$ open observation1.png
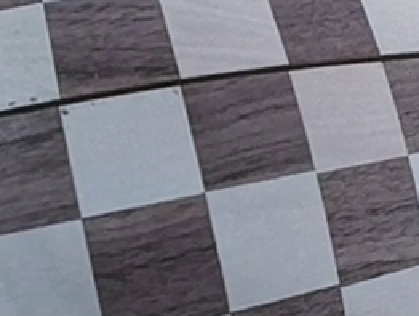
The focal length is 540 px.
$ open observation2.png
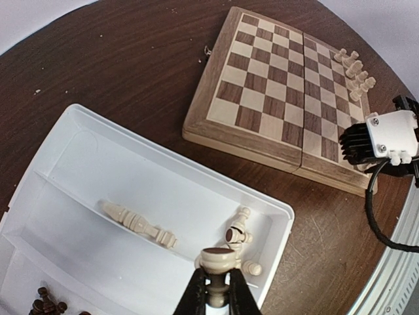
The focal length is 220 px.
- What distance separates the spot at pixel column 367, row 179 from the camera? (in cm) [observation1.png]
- Roughly 14.5 cm from the viewpoint.
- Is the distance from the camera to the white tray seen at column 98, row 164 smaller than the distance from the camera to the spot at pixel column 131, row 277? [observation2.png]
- no
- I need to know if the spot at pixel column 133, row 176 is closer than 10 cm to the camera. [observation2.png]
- no
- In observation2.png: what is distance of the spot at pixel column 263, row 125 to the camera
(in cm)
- The depth is 25.6 cm.
